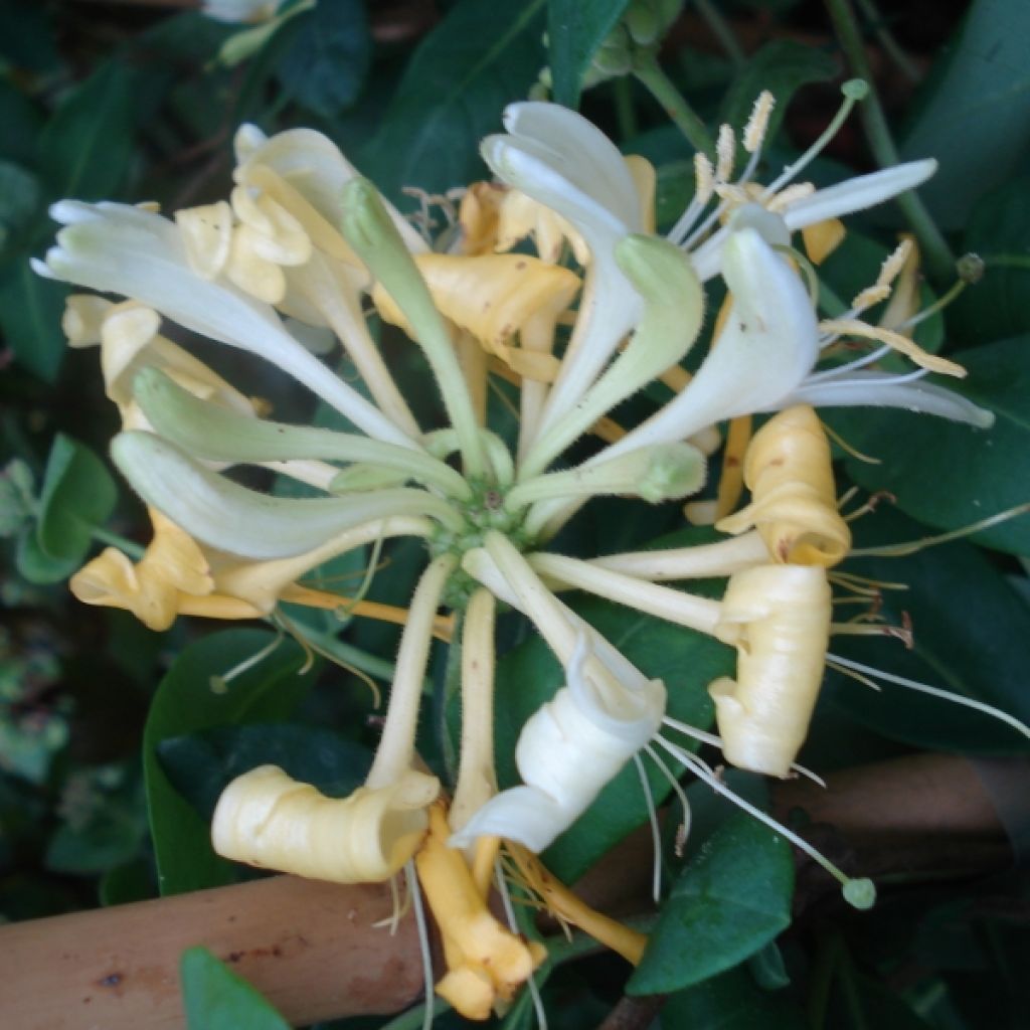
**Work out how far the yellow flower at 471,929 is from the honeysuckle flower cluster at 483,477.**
~4 cm

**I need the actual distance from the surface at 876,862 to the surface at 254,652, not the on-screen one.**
~7 cm

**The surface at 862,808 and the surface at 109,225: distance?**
~9 cm

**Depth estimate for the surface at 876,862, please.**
~18 cm

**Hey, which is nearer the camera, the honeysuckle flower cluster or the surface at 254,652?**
The honeysuckle flower cluster

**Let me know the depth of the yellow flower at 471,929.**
~15 cm

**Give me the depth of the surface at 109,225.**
~16 cm

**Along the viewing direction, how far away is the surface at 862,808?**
~18 cm

